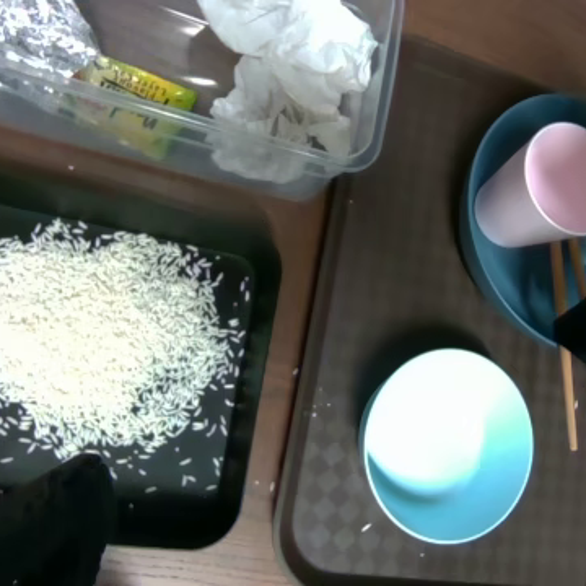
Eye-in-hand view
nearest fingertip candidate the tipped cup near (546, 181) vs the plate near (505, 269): The tipped cup
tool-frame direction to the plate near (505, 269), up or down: Down
